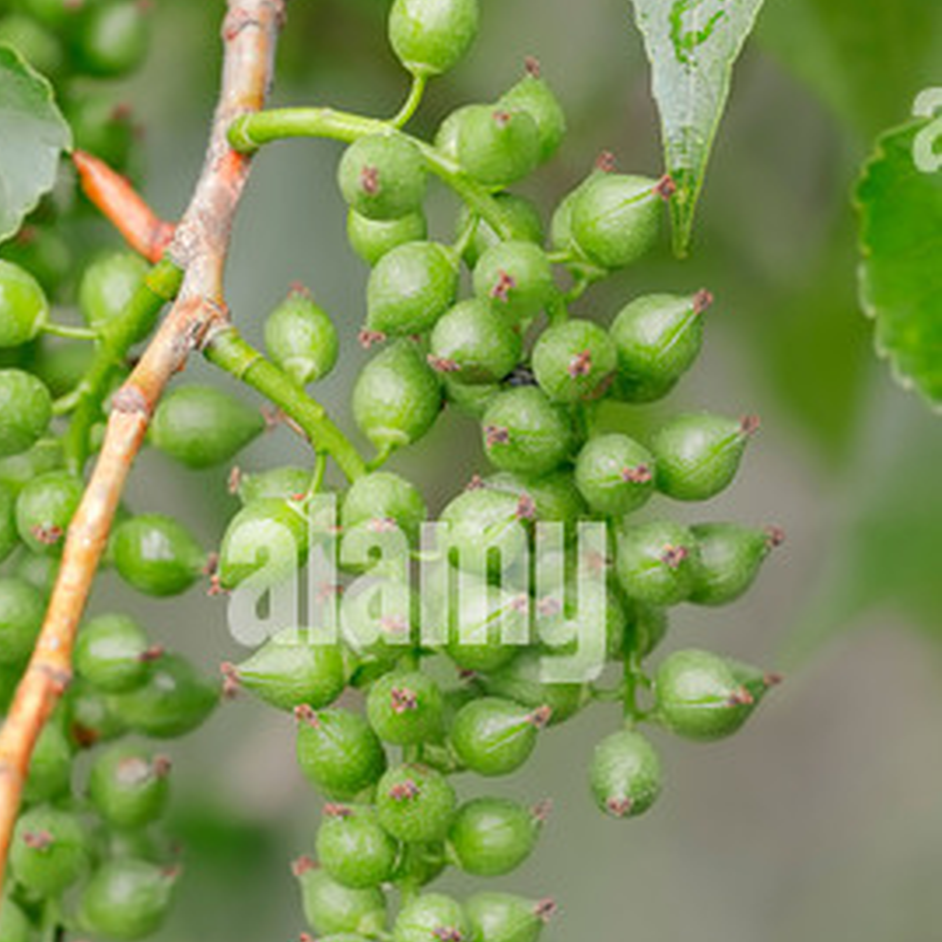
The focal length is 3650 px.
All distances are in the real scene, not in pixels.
The distance from the point at <467, 530> to the point at <246, 124> is 3.3 cm.
A straight line from the unripe green fruit seen at <435, 15> to the cluster of small green berries seen at <492, 534> would be 3.5 cm long.
From the viewpoint of this photo, the cluster of small green berries seen at <492, 534> is 22.7 cm away.
The estimated depth of the green stem seen at <351, 134> from the camera is 23.4 cm.
The unripe green fruit seen at <435, 15> appears at a camera distance of 23.6 cm.
The distance of the green stem seen at <351, 134> from the point at <698, 698> is about 4.2 cm.
